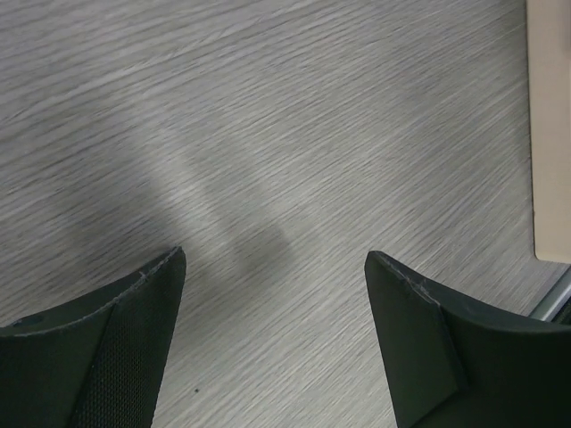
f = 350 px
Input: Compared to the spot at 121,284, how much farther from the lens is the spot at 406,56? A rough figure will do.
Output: The spot at 406,56 is more remote from the camera than the spot at 121,284 by 4 inches.
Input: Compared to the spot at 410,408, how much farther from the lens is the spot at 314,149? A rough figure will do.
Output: The spot at 314,149 is more remote from the camera than the spot at 410,408 by 3 inches.
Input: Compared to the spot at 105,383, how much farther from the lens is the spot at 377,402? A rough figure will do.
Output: The spot at 377,402 is more remote from the camera than the spot at 105,383 by 5 inches.
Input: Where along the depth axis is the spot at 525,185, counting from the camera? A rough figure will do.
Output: The distance from the camera to the spot at 525,185 comes out to 11 inches.
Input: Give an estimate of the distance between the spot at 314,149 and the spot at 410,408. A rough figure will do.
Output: The direct distance between the spot at 314,149 and the spot at 410,408 works out to 5 inches.
